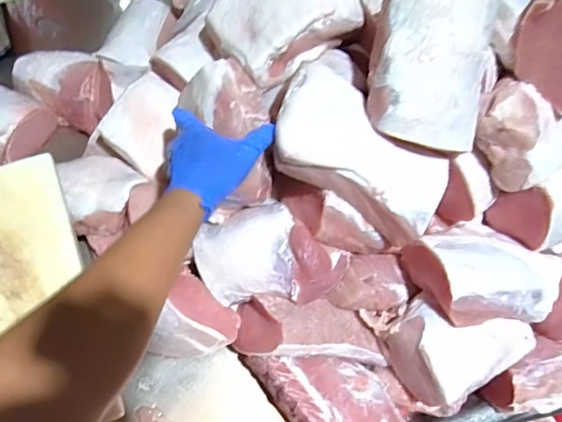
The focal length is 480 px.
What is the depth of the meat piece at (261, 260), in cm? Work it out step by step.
Opposite edges: (193, 259), (348, 253)
Physical size ~ 18.3 cm
Size in pixels = sqrt((348 - 193)**2 + (259 - 253)**2) = 155 px
Distance = focal length * physical size / size in pixels = 480 * 18.3 / 155 = 56.7 cm
